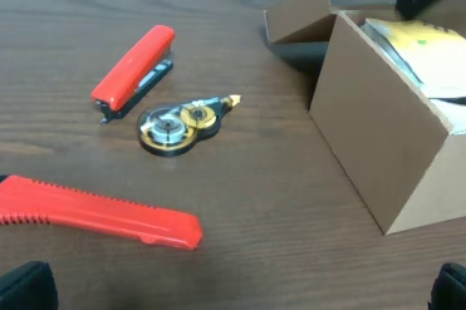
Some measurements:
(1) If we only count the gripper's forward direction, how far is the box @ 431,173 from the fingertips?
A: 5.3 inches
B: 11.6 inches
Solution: A
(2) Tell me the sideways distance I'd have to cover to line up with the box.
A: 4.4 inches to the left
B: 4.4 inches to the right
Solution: B
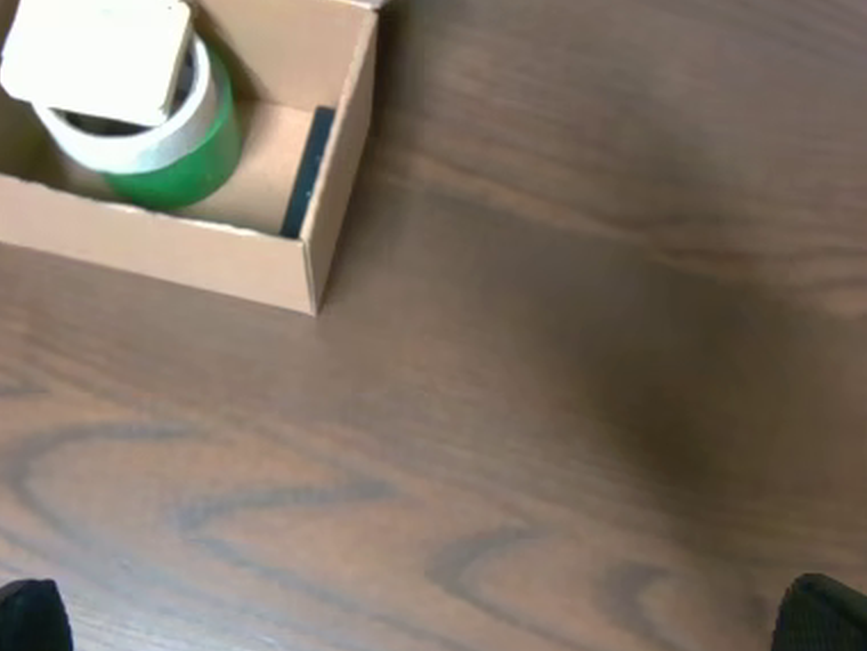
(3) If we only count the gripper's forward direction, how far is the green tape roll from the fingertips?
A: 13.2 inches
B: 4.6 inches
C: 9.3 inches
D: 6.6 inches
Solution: A
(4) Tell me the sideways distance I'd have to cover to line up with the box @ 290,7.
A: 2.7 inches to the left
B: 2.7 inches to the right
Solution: A
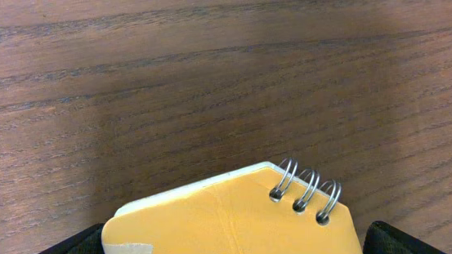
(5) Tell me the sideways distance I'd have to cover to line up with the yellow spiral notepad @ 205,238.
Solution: 0.4 inches to the left.
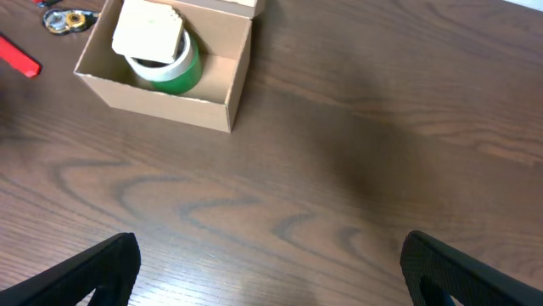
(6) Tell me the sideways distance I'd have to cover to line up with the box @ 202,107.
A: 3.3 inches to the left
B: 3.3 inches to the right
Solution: A
